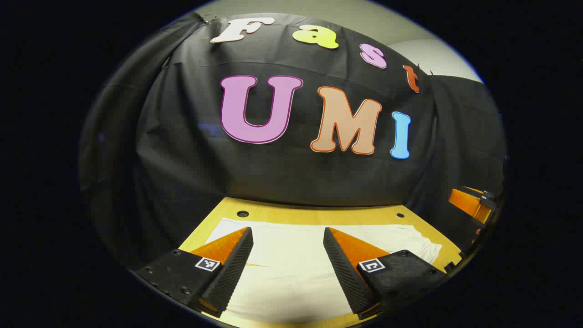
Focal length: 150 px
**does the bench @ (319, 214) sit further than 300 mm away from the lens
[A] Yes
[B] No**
A

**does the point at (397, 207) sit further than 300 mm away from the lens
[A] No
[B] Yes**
B

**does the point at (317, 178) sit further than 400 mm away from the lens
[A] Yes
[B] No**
A

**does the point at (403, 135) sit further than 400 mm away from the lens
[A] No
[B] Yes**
B

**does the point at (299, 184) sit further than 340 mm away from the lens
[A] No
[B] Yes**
B

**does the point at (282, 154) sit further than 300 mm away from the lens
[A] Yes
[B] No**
A

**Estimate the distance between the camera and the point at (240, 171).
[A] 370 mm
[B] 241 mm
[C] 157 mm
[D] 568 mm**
D

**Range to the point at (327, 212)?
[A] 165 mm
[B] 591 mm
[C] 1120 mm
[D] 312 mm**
B

